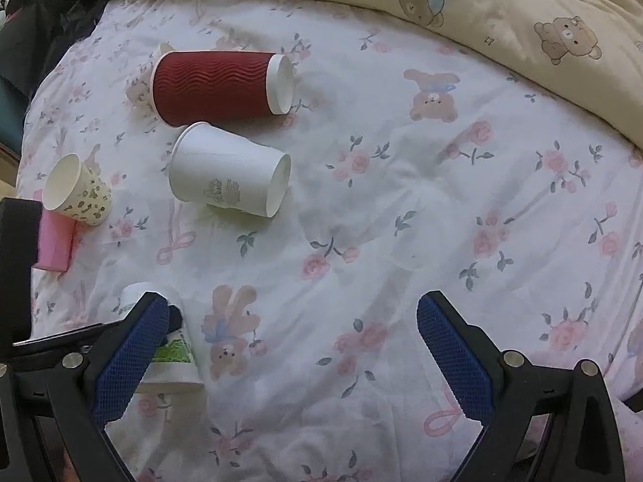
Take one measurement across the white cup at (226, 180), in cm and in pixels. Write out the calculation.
Physical span ~ 5.6 cm
Edges: (222, 206), (236, 135)
Apparent span = sqrt((236 - 222)**2 + (206 - 135)**2) = 72 px
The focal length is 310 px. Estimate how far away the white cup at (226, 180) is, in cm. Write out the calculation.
Distance = focal length * physical span / apparent span = 310 * 5.6 / 72 = 24.1 cm
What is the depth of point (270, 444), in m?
0.174
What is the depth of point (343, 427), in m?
0.167
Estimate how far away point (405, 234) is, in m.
0.212
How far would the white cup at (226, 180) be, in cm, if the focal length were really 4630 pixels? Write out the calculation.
Distance = focal length * physical span / apparent span = 4630 * 5.6 / 72 = 360.1 cm
